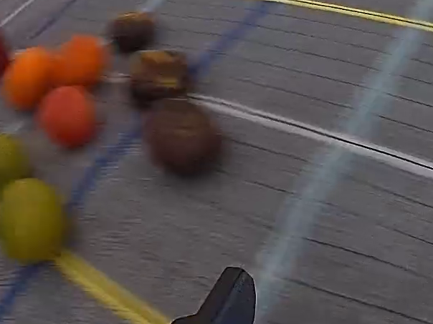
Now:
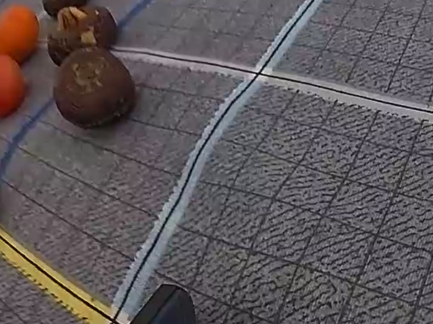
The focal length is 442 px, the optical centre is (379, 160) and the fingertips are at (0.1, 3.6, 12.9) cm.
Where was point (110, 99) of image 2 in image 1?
[203, 150]
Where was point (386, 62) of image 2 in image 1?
out of view
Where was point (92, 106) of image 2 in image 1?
[187, 155]
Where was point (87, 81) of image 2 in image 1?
[184, 131]
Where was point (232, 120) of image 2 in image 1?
[323, 182]
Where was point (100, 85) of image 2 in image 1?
[196, 137]
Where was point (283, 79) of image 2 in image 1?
[365, 148]
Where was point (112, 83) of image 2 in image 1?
[204, 135]
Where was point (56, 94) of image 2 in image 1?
[146, 138]
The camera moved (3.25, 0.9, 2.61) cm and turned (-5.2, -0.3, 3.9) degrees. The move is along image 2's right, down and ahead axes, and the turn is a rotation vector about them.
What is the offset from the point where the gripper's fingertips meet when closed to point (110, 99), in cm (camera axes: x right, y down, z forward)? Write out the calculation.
Match in image 1: (203, 150)
Lens distortion: too large to triangulate
Depth ≈ 15.1 cm
Right of the camera ≈ -10.7 cm
Down from the camera ≈ -2.4 cm
Offset = (right, down, depth) − fingertips = (-10.7, -2.4, 15.1) − (0.1, 3.6, 12.9) = (-10.8, -6.0, 2.2) cm
Between the fingers? no
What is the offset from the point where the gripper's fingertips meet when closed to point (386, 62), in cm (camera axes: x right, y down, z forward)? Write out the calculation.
Match in image 1: out of view, so can't triangulate
Depth ≈ 17.3 cm
Right of the camera = (x − centre x) × depth ÷ focal length = (386 − 379) × 17.3 ÷ 442 = 0.3 cm
Down from the camera = (y − centre y) × depth ÷ focal length = (62 − 160) × 17.3 ÷ 442 = -3.8 cm
Offset = (right, down, depth) − fingertips = (0.3, -3.8, 17.3) − (0.1, 3.6, 12.9) = (0.2, -7.4, 4.4) cm
Between the fingers? no
